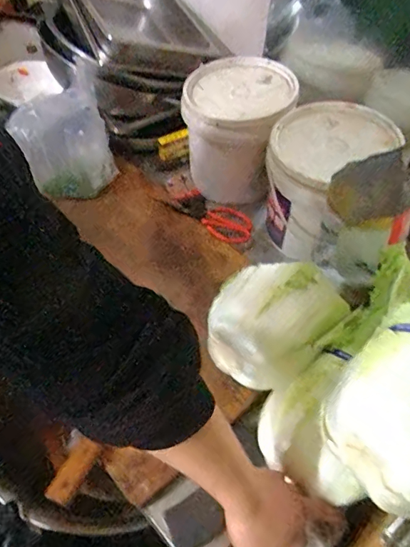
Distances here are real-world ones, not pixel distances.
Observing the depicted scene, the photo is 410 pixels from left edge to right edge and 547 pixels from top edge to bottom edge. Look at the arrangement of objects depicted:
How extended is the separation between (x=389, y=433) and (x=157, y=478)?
30.8 cm

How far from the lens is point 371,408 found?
1.360 feet

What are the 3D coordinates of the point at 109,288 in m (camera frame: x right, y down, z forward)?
(-0.124, 0.020, 0.583)

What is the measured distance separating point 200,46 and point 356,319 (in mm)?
681

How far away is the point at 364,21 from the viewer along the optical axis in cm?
88.7

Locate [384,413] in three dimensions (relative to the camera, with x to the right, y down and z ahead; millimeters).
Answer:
(163, 127, 405)

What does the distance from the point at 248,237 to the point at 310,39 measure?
51.3cm

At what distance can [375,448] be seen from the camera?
39.2 centimetres

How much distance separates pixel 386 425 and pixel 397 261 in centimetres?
23.4

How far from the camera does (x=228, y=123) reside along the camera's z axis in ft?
2.422

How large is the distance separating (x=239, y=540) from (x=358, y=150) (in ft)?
1.800

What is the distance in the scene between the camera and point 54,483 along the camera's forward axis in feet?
1.762

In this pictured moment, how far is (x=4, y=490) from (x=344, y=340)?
24.85 inches

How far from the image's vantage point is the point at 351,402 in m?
0.429

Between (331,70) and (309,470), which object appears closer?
(309,470)

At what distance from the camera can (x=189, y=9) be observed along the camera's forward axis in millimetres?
989

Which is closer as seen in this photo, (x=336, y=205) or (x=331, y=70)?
(x=336, y=205)

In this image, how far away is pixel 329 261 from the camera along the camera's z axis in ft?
2.175

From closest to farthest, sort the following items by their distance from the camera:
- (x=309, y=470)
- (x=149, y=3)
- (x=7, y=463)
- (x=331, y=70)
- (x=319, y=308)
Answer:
(x=309, y=470) < (x=319, y=308) < (x=7, y=463) < (x=331, y=70) < (x=149, y=3)

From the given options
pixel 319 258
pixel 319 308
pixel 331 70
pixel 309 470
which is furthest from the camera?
pixel 331 70

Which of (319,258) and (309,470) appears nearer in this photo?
(309,470)

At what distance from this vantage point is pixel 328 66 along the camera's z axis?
95.1 cm

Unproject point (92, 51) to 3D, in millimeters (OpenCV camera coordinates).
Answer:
(-208, -411, 833)
